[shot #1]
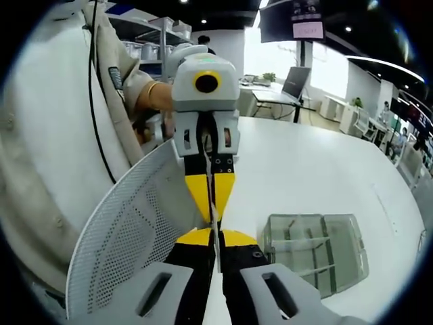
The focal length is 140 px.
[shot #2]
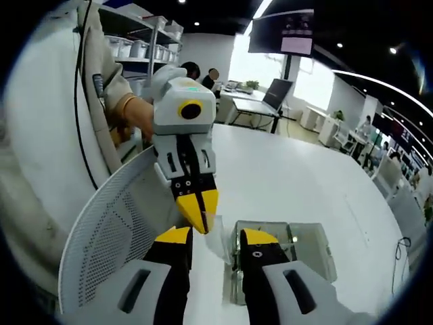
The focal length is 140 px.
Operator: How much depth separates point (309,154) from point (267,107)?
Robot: 241 millimeters.
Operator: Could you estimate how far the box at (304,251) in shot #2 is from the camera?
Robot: 216 millimeters.
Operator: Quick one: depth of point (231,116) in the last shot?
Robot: 2099 millimeters.
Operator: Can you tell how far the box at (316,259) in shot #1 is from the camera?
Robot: 173 millimeters.
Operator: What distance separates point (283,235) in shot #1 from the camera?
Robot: 228 millimeters.
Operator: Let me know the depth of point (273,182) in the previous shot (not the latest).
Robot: 346 millimeters.
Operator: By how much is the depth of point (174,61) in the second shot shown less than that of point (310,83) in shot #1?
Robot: 801 millimeters.
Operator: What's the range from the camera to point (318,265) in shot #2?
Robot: 183 millimeters.
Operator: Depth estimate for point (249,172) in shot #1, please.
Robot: 380 millimeters.
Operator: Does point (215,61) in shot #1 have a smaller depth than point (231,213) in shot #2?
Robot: Yep.
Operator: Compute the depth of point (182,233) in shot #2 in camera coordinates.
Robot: 93 millimeters.
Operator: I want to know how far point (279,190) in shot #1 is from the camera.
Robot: 324 millimeters.
